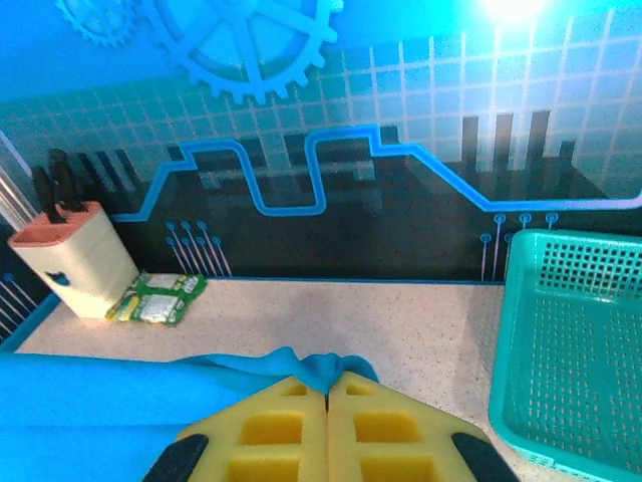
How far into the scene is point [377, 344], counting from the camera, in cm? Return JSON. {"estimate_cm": 62.6}
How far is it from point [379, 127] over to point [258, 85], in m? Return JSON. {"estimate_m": 0.184}
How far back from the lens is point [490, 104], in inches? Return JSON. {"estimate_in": 20.1}
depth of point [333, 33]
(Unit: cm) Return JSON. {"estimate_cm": 49.8}
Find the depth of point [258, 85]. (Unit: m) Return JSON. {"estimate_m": 0.564}
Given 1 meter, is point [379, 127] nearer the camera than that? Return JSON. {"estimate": true}
